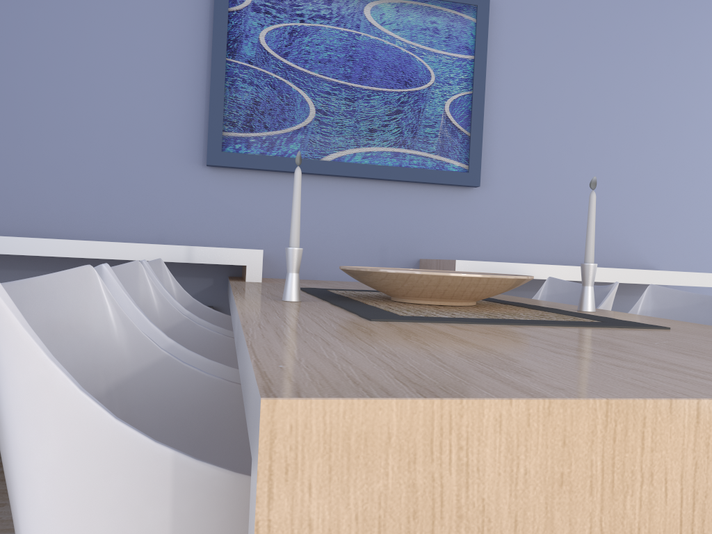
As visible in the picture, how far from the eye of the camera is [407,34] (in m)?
2.81

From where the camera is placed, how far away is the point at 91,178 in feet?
8.53

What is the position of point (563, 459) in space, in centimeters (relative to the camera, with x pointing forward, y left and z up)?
(50, -17, -16)

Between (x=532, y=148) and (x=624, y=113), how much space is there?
0.54 metres

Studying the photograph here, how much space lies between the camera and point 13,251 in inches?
83.6

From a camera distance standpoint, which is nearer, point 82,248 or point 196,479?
point 196,479

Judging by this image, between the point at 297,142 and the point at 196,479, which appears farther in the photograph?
the point at 297,142

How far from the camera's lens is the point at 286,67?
2695 millimetres

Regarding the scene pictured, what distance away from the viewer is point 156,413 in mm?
1007

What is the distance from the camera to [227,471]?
60cm

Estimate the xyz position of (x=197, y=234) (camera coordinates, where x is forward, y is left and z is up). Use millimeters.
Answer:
(2697, 695, 141)

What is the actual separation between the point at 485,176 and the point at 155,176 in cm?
153

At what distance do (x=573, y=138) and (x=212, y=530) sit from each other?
2.91 meters

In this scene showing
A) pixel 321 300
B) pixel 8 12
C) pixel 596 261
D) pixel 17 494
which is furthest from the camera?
pixel 596 261

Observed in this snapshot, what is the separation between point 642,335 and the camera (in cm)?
104

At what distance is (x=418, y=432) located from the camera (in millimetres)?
471

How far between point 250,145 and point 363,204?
0.57m

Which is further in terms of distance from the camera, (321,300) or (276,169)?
(276,169)

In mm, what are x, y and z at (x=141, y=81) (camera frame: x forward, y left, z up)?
(2634, 916, 795)

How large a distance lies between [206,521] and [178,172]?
2.27 m

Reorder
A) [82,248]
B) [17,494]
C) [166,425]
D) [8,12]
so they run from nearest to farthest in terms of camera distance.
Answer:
[17,494] < [166,425] < [82,248] < [8,12]

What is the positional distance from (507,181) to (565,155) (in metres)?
0.34

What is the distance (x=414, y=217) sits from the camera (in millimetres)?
2907
